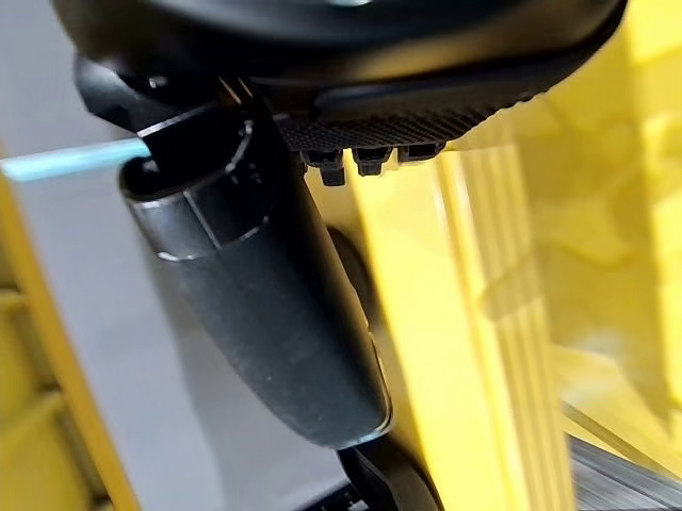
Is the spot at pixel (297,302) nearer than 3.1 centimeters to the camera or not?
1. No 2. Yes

1. No

